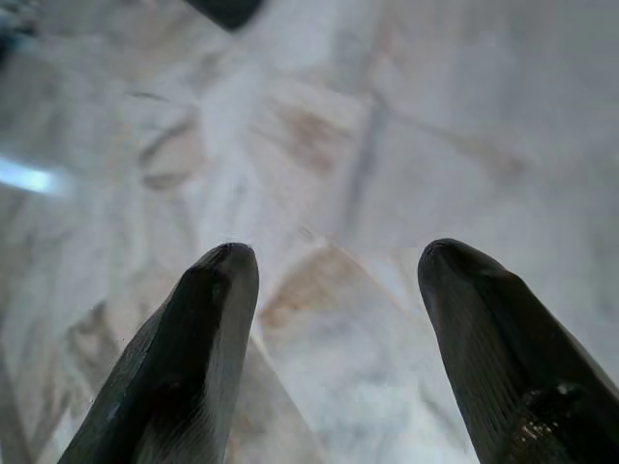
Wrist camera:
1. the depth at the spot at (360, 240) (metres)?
The camera is 0.923 m from the spot at (360, 240).
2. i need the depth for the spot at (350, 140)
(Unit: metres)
The camera is 0.999 m from the spot at (350, 140).
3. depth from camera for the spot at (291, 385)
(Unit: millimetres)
959 mm, roughly.
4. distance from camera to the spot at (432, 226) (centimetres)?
84.9 cm from the camera.
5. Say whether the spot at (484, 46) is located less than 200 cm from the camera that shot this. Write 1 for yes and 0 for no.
1
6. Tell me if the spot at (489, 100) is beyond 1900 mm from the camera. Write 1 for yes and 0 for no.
0
